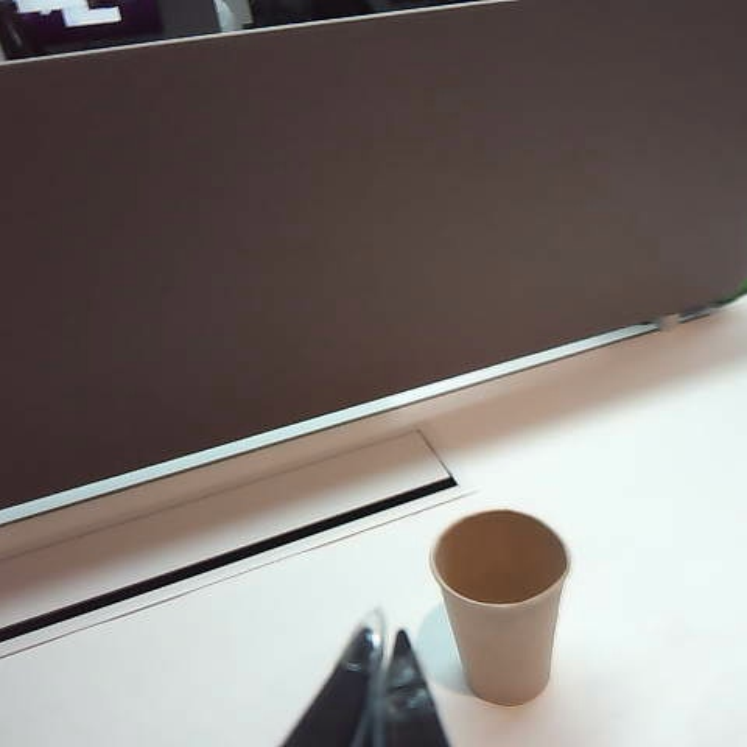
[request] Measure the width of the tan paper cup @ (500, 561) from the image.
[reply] roughly 6.1 cm
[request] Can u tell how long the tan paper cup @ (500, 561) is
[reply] roughly 10.6 cm
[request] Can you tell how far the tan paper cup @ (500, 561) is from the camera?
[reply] roughly 42.6 cm
